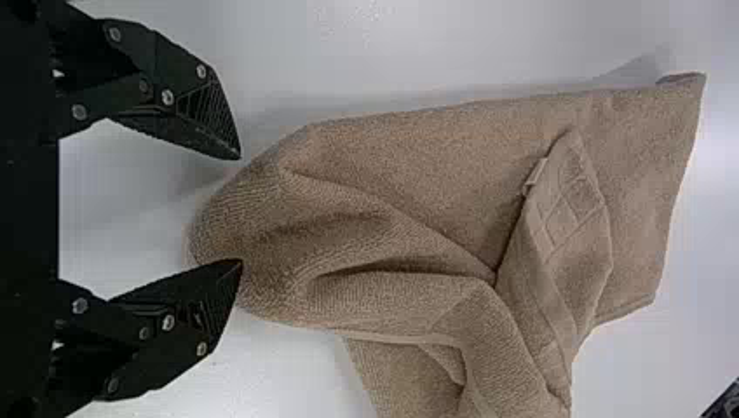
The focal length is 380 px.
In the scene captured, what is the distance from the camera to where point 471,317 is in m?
0.24

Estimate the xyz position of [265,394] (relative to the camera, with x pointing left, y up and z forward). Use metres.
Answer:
(0.068, -0.116, 0.233)

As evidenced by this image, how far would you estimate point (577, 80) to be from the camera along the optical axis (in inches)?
11.71

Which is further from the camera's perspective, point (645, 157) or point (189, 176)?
point (645, 157)

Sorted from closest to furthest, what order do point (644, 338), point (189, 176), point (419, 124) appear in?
point (189, 176) < point (419, 124) < point (644, 338)

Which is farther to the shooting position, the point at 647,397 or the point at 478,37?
the point at 647,397

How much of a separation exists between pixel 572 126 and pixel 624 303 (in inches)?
7.12

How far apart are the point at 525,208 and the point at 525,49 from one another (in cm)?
11.5

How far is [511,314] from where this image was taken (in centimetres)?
24.5

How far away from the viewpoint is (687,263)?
1.322ft

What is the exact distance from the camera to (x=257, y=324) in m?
0.22

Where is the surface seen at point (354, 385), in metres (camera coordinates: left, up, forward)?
(0.014, -0.123, 0.259)

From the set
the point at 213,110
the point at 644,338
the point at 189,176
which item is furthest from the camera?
the point at 644,338

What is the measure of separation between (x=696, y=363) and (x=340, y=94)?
1.711 feet

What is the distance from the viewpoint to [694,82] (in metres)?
0.31

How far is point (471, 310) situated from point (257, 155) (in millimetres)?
161

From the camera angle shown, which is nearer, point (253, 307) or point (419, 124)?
point (253, 307)

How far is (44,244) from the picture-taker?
96mm

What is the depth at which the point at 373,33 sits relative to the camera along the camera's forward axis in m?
0.22

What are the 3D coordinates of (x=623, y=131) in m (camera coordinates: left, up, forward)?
(-0.204, 0.063, 0.309)

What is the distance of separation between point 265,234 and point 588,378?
0.34m

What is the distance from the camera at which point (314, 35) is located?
0.21 meters

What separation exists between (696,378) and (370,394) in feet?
1.44
